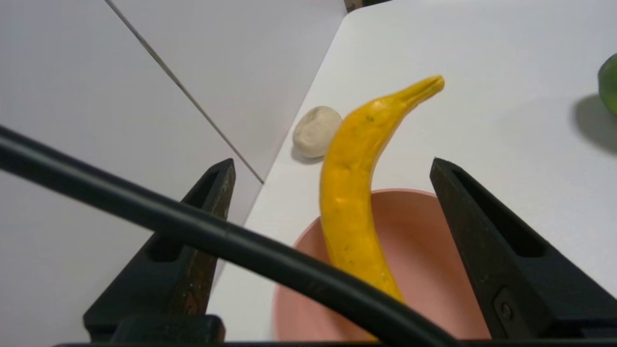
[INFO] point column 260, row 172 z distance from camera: 39.2 centimeters
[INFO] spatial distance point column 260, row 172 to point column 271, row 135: 5.3 centimeters
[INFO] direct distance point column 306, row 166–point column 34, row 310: 27.3 centimeters
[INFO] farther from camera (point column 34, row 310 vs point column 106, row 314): point column 34, row 310
